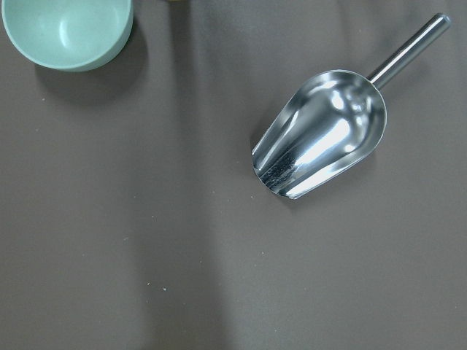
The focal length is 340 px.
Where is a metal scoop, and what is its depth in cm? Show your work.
Location: (322, 135)
Edges: (268, 187), (442, 14)
Size in the image = sqrt((442 - 268)^2 + (187 - 14)^2) = 245 px
Real size: about 25.4 cm
Depth = focal length * real size / size in the image = 340 * 25.4 / 245 = 35.2 cm
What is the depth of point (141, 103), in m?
0.392
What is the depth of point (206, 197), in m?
0.386
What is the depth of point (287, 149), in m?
0.370
